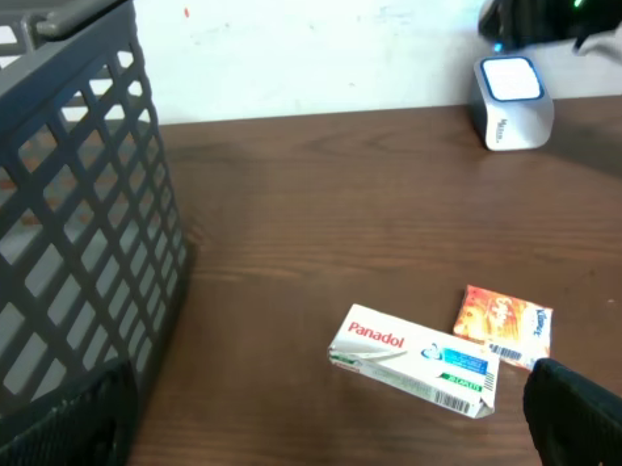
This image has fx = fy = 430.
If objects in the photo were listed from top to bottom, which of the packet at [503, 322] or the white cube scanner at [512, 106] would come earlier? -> the white cube scanner
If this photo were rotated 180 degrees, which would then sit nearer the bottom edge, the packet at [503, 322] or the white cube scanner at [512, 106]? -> the white cube scanner
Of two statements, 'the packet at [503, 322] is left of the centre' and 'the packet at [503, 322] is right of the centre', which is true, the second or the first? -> the second
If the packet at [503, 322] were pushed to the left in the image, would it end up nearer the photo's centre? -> yes
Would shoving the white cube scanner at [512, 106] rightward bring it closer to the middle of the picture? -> no
